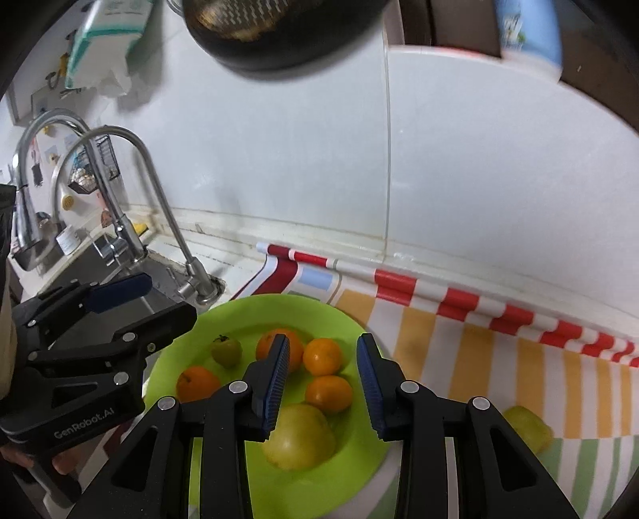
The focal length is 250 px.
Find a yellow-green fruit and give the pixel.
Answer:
(526, 429)

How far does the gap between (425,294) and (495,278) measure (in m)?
0.076

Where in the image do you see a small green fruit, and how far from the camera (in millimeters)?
(226,351), 195 millimeters

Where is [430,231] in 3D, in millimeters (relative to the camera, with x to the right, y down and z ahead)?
(100, -41, 212)

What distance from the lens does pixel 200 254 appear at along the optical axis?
37.3 centimetres

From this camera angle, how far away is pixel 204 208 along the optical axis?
35.5cm

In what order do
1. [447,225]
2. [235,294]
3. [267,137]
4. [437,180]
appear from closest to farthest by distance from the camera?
[437,180] < [447,225] < [267,137] < [235,294]

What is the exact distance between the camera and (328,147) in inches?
8.06

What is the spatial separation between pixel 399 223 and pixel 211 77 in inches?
10.57

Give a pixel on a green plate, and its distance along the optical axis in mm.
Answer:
[323, 321], 229 mm

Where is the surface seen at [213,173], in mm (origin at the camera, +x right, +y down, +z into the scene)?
(-151, -139, 295)

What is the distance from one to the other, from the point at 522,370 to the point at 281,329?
0.240 meters

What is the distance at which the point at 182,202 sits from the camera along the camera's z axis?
0.376 meters

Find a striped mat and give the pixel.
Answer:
(499, 359)

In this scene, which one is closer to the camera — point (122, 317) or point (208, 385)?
point (208, 385)

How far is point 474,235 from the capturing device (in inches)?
7.50

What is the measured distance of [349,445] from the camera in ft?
0.469

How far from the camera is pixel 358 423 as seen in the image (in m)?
0.156

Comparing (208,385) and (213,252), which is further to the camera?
(213,252)

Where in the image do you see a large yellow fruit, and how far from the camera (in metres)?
(300, 437), 0.122 metres

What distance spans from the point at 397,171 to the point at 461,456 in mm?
202

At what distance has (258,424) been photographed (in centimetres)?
6.5
